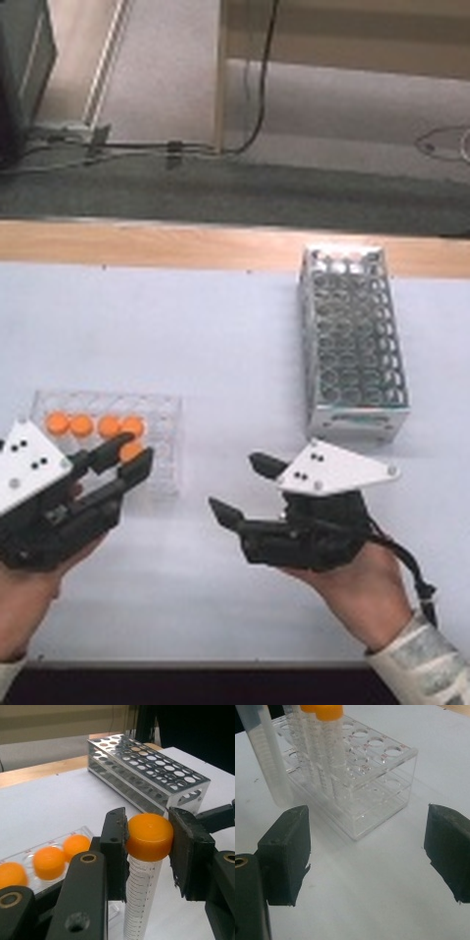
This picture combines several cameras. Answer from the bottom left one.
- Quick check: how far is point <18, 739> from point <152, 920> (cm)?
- It comes to 156.2 centimeters.
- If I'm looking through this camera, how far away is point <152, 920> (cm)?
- 23.8 centimeters, roughly.
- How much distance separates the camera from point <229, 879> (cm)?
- It's 6.1 centimeters away.
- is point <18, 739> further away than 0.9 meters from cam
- yep
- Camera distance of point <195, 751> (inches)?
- The depth is 51.3 inches.
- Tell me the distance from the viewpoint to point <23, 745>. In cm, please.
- 224.7 centimeters.
